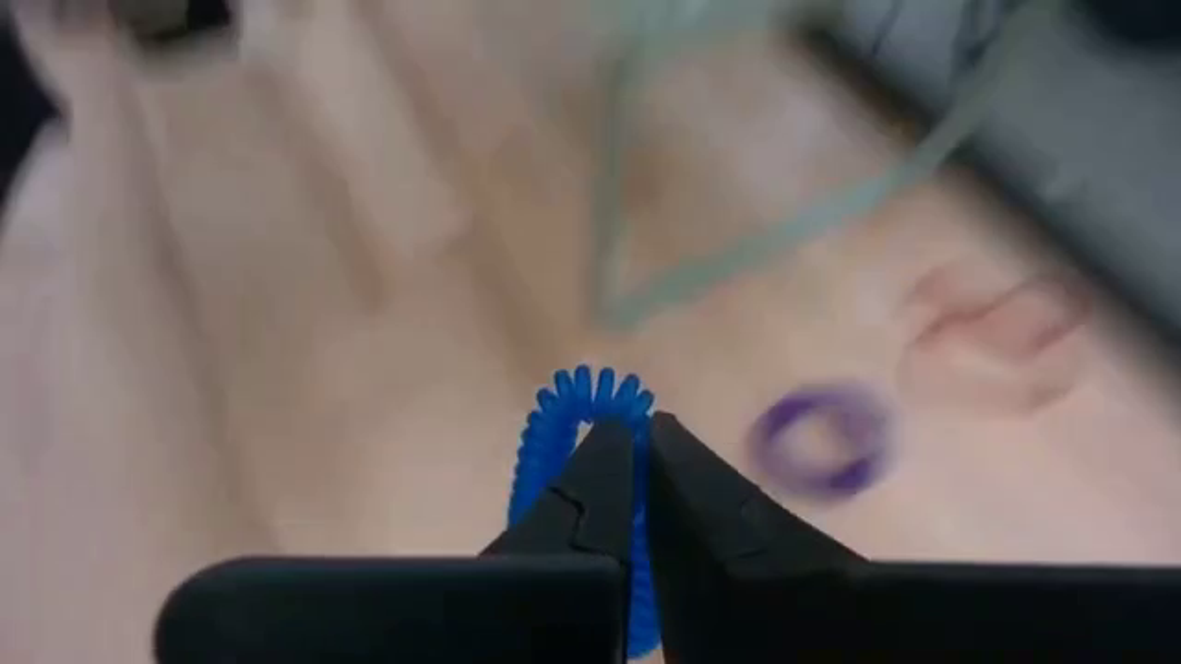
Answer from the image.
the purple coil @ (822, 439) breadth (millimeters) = 63
